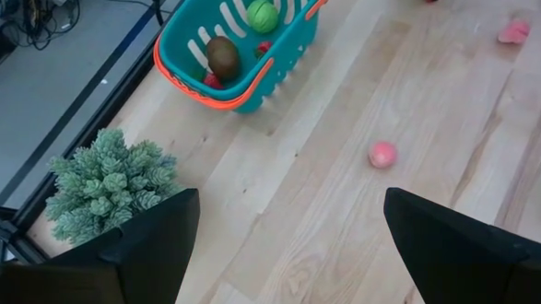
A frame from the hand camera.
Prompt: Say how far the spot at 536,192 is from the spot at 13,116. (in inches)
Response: 88.8 inches

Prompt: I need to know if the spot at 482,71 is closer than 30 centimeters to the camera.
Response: no

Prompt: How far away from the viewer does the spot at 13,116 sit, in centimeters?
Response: 169.2 centimeters

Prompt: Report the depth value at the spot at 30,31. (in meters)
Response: 1.852 meters

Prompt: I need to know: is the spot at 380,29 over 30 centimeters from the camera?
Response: yes

